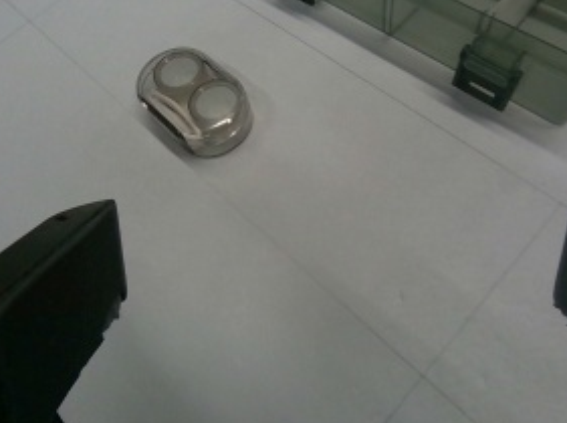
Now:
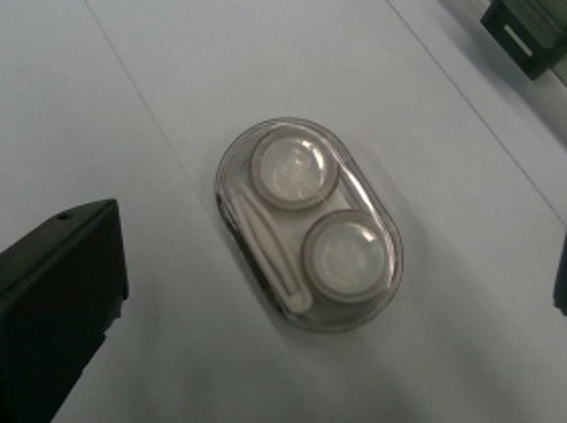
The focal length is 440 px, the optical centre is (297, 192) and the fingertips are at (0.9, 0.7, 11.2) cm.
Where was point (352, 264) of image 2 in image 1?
[219, 104]
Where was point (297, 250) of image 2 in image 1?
[187, 108]
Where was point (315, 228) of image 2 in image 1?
[195, 93]
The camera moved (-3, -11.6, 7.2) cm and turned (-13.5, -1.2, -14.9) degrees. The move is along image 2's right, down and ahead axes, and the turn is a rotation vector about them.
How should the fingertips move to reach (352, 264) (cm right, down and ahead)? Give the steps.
In image 1: (219, 104)
Lens distortion: small
With the camera's turn undone = (219, 104) rotated by (13.5, 1.2, 14.9) degrees = (264, -28)
Parallax in y = -28 - 264 = -292 px
Pixels from centre = -28 - 192 = -220 px
Depth = (focal length · move down - pixels from centre · move ahead) / parallax = (440 · (-11.6) - (-220) · 7.2) / (-292) = (-5104 - (-1584)) / (-292) = -3520 / (-292) = 12.1 cm
Right of the camera = (x - centre x) · depth / focal length = (352 - 297) · 12.1 / 440 = 1.5 cm
Down from the camera = (y - centre y) · depth / focal length = (264 - 192) · 12.1 / 440 = 2.0 cm
From the fingertips = (right, down, depth) - fingertips = (1.5, 2.0, 12.1) - (0.9, 0.7, 11.2) = (0.6, 1.3, 0.9) cm
Would the fingertips close on that exact spot? maybe
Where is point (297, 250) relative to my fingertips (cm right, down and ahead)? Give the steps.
In image 1: (187, 108)
Lens distortion: small
With the camera's turn undone = (187, 108) rotated by (13.5, 1.2, 14.9) degrees = (229, -32)
Parallax in y = -32 - 250 = -282 px
Pixels from centre = -32 - 192 = -224 px
Depth = (focal length · move down - pixels from centre · move ahead) / parallax = (440 · (-11.6) - (-224) · 7.2) / (-282) = (-5104 - (-1612.8)) / (-282) = -3491.2 / (-282) = 12.4 cm
Right of the camera = (x - centre x) · depth / focal length = (297 - 297) · 12.4 / 440 = 0.0 cm
Down from the camera = (y - centre y) · depth / focal length = (250 - 192) · 12.4 / 440 = 1.6 cm
From the fingertips = (right, down, depth) - fingertips = (0.0, 1.6, 12.4) - (0.9, 0.7, 11.2) = (-0.9, 0.9, 1.2) cm
Would the fingertips close on that exact spot? maybe
